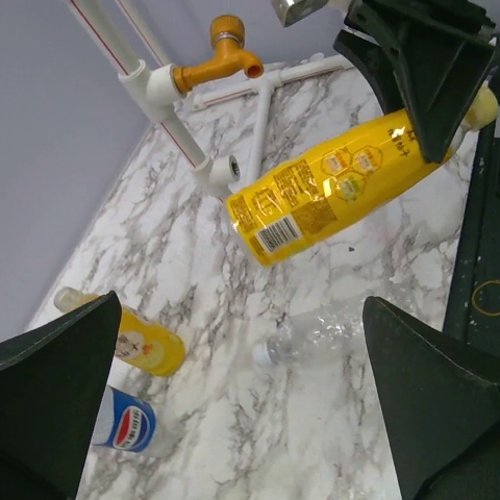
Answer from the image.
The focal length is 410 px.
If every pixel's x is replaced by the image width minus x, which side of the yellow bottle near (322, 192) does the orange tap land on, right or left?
right

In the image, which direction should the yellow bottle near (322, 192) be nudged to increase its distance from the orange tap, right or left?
right

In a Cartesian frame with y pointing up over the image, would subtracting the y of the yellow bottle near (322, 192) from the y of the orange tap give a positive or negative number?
positive

